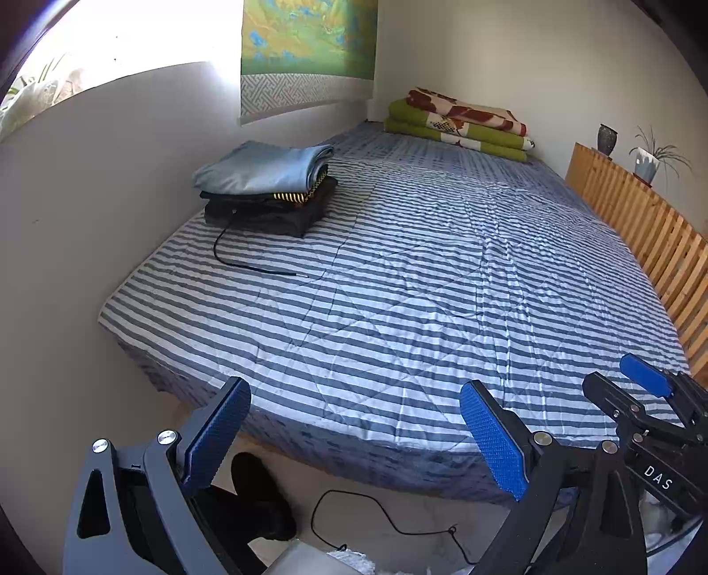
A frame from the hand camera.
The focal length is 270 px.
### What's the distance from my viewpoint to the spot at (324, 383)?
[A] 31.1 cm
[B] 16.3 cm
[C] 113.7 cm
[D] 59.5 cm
[A]

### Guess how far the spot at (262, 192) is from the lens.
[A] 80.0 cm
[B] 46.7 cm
[B]

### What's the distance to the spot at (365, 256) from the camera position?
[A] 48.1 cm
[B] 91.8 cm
[A]

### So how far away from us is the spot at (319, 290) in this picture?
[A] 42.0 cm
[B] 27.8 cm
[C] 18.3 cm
[A]

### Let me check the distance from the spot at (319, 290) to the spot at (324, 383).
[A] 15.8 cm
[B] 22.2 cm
[A]

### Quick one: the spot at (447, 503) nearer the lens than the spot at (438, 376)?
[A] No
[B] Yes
[A]

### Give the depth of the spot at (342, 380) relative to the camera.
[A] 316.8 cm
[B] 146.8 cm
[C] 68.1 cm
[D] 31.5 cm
[D]

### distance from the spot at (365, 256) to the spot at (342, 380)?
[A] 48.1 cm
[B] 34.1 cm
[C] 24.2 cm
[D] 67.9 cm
[C]

